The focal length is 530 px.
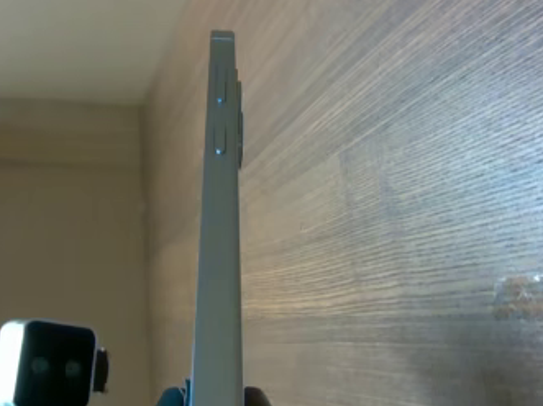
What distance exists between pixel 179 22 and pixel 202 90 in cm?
14.1

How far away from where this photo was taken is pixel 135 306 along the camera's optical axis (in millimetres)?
864

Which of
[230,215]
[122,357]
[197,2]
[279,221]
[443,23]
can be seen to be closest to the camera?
[230,215]

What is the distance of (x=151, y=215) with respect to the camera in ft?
2.72

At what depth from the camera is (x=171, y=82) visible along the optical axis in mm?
719

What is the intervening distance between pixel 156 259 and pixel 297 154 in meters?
0.47

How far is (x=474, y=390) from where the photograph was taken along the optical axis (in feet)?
0.80

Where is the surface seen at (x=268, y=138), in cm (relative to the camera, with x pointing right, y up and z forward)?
(-0.4, 5.3, 43.9)

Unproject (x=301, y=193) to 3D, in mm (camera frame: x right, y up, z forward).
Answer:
(20, 6, 389)

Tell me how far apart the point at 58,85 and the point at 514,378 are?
774 mm

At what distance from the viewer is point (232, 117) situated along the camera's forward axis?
0.397 feet

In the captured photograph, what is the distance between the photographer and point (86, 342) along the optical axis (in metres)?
0.26

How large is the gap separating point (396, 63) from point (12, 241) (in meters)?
0.72

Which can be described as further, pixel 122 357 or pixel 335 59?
pixel 122 357

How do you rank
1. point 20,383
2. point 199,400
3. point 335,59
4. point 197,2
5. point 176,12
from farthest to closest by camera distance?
1. point 176,12
2. point 197,2
3. point 335,59
4. point 20,383
5. point 199,400

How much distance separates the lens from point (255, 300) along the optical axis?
0.46 meters

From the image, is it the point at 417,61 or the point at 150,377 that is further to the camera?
the point at 150,377

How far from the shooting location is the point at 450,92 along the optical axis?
0.846 ft

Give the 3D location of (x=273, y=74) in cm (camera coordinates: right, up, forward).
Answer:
(0.0, 10.3, 43.2)

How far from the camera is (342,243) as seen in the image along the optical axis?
341 millimetres

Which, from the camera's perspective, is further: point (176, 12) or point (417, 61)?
point (176, 12)

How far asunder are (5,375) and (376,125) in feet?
0.77

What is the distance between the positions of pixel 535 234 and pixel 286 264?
217mm
